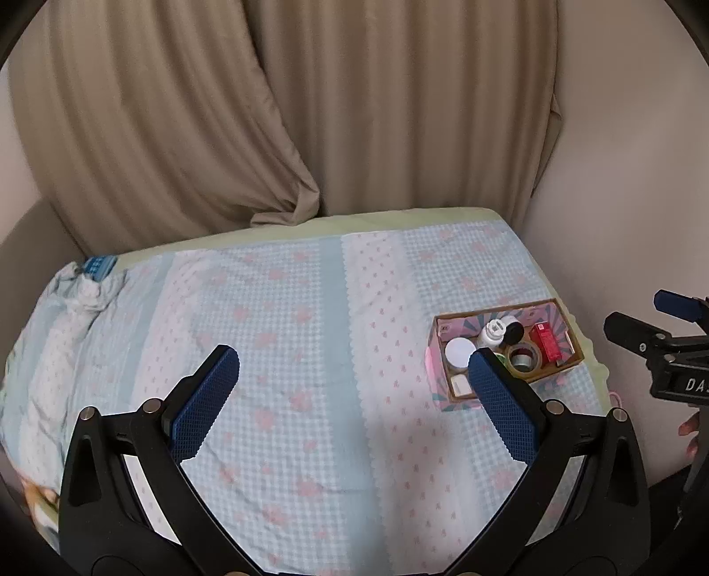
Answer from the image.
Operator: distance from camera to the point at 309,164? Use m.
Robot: 0.823 m
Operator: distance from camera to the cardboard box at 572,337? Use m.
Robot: 0.426 m
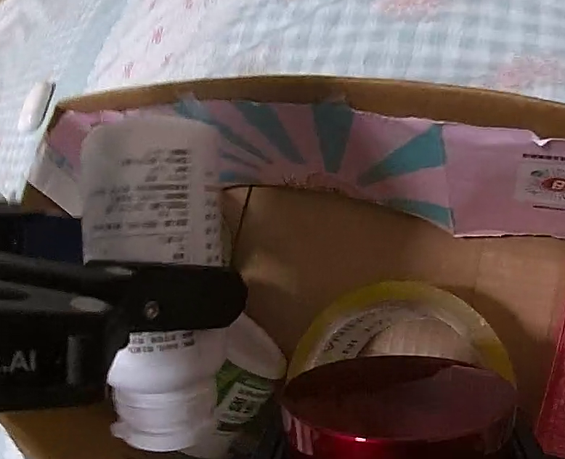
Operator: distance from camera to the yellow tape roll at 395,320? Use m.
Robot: 0.178 m
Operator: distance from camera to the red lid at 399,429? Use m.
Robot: 0.074 m
